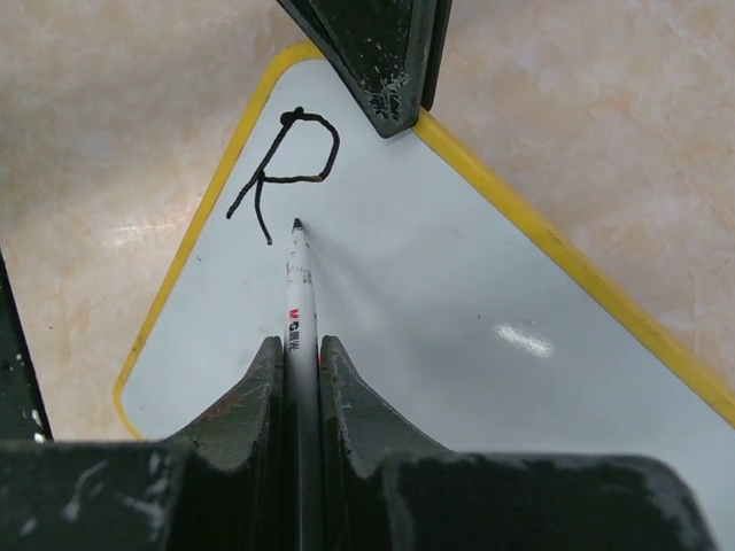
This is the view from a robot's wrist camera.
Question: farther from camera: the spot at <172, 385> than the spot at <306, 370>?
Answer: yes

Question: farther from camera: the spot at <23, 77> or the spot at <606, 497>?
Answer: the spot at <23, 77>

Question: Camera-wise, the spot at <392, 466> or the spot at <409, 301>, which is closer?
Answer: the spot at <392, 466>

